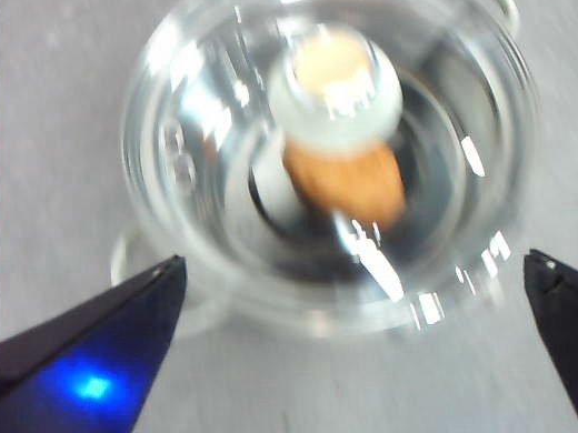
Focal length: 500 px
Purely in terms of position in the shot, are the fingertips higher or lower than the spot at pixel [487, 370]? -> Higher
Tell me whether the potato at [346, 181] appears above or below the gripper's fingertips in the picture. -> Above
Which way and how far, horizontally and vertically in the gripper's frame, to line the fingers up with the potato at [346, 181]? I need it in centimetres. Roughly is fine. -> Left: 1 cm, down: 6 cm
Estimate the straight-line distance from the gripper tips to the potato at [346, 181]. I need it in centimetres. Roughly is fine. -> About 21 cm
